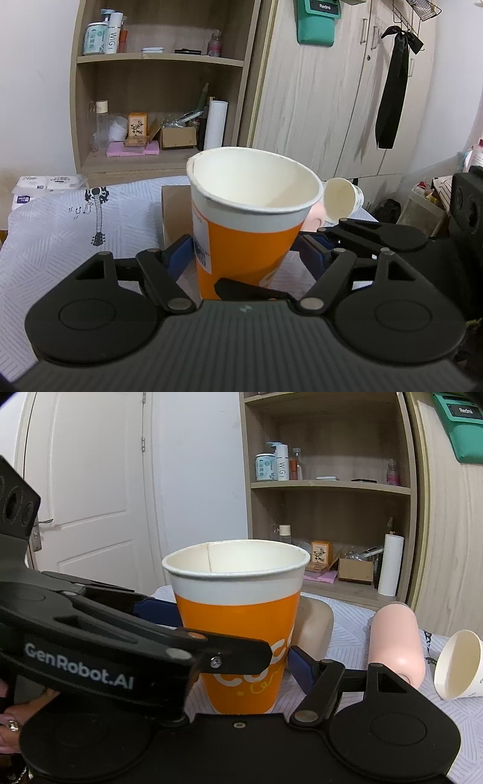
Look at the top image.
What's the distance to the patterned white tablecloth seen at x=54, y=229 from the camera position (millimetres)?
The camera is 214 mm from the patterned white tablecloth seen at x=54, y=229.

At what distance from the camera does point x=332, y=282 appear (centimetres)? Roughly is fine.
Roughly 7 cm.

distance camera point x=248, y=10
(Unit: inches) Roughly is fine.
21 in from the camera.

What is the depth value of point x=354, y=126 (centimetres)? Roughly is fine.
Point x=354, y=126 sits about 77 cm away.

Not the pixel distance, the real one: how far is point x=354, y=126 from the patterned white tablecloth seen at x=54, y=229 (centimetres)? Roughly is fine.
I'd say 92 cm.

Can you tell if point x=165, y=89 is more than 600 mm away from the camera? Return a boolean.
True

